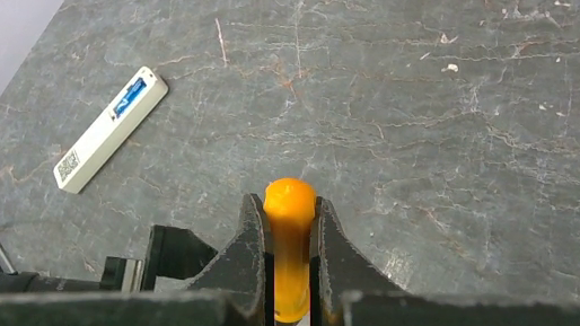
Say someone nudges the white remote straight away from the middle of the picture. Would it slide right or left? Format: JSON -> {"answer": "left"}
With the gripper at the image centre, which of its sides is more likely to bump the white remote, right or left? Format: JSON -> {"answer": "left"}
